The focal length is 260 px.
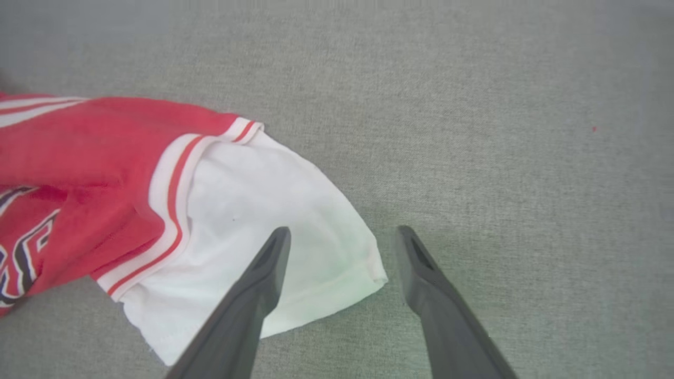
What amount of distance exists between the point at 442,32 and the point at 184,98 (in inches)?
7.74

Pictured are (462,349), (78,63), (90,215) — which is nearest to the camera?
(462,349)

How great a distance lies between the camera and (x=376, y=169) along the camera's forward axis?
0.165 metres

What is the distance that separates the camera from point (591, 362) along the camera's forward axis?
0.446 feet

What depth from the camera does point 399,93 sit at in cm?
17.9

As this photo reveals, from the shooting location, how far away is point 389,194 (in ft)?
0.526

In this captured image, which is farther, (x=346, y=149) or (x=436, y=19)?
(x=436, y=19)

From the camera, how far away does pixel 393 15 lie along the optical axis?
20.3cm

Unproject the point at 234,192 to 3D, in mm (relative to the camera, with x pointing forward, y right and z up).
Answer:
(133, -52, -3)

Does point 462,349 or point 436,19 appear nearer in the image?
point 462,349

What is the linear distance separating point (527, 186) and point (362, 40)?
0.152 m

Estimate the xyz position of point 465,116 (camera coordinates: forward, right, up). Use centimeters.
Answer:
(17.4, 8.7, 4.8)

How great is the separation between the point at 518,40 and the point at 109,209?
0.957 ft

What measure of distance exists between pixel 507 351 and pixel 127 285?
0.207m

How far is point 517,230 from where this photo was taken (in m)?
0.154

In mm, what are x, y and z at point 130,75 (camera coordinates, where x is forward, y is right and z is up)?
(191, -156, 85)

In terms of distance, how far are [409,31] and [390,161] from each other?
109mm

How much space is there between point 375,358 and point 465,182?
4.53 inches

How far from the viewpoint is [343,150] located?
16.8 centimetres

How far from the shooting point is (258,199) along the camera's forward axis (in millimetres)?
135

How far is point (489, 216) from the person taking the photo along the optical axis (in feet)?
0.511

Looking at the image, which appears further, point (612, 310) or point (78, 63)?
point (78, 63)

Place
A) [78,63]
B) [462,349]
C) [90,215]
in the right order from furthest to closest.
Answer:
1. [78,63]
2. [90,215]
3. [462,349]
